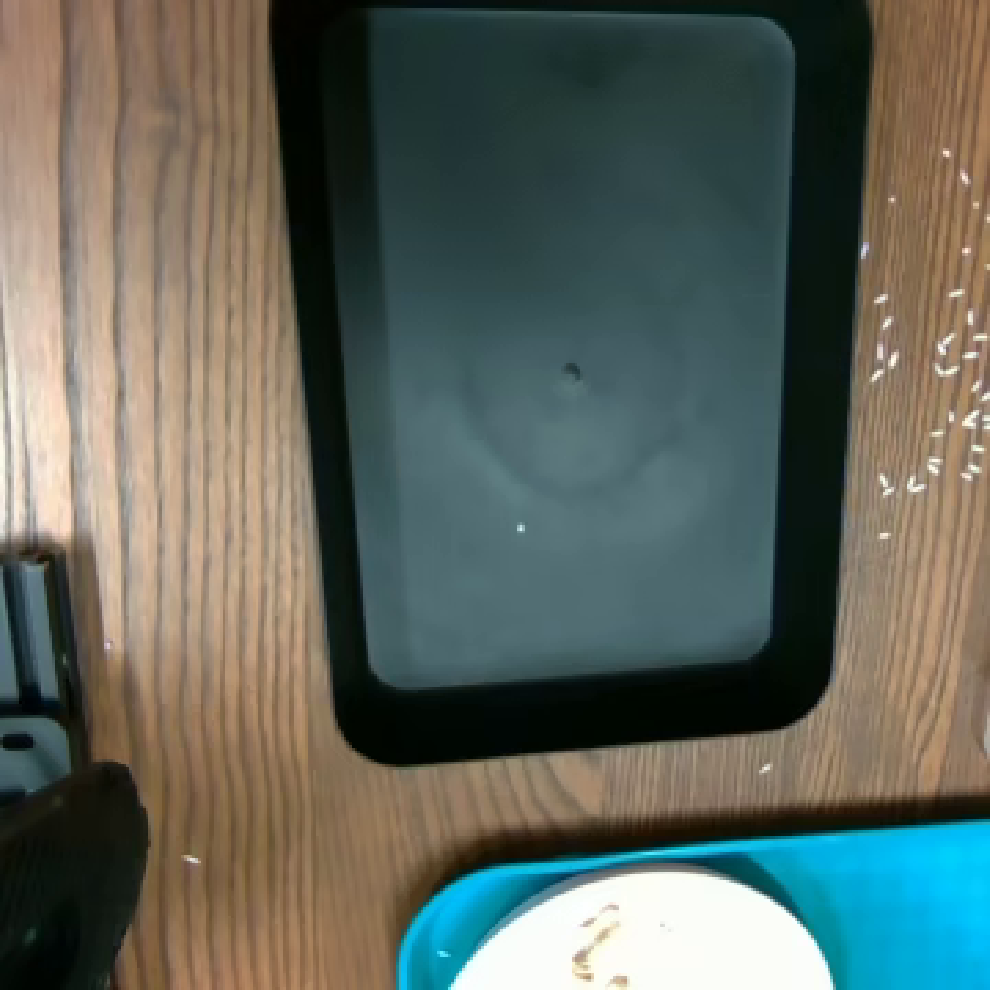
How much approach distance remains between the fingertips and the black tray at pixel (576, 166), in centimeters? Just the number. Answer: 26.4
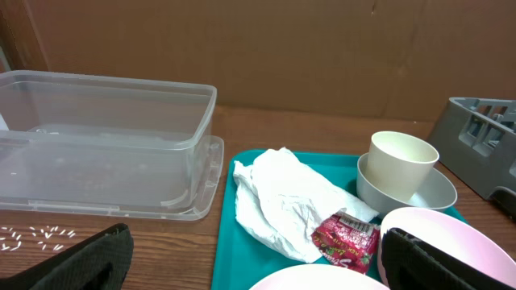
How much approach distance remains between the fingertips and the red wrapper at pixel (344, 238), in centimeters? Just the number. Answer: 12.6
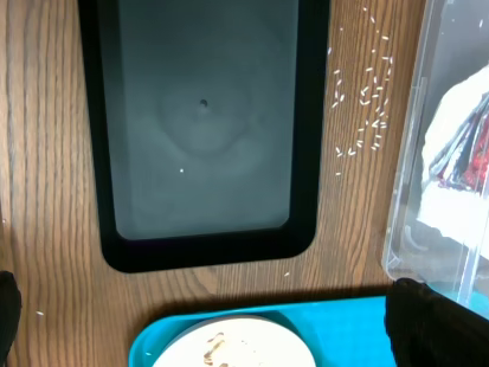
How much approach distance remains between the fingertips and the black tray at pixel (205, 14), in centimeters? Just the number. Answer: 26.4
